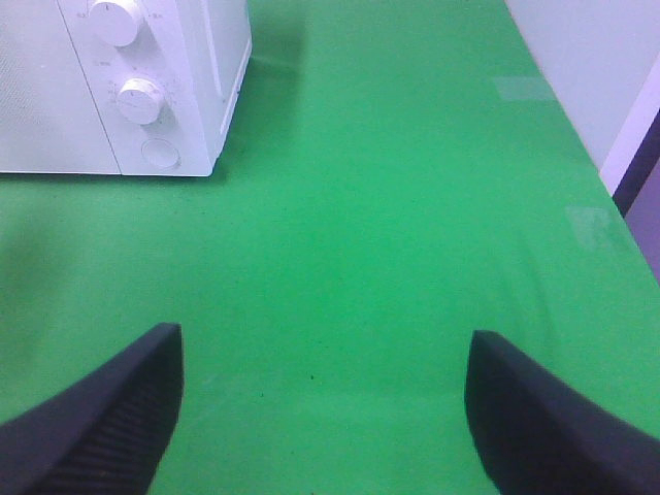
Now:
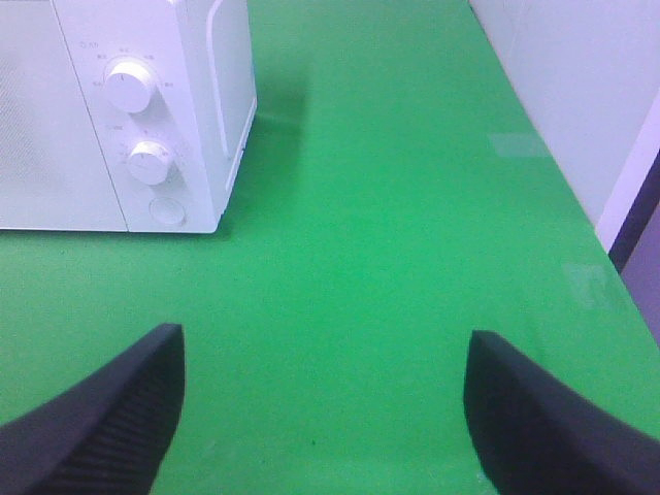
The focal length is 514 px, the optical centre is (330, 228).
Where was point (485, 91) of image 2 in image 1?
[490, 32]
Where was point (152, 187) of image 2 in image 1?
[143, 127]
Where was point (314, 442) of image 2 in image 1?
[311, 379]
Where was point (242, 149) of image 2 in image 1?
[237, 91]
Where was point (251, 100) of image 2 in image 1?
[245, 41]
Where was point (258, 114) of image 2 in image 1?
[253, 57]
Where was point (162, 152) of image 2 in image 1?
[152, 89]
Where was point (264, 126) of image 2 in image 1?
[260, 69]
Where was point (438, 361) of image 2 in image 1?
[437, 301]
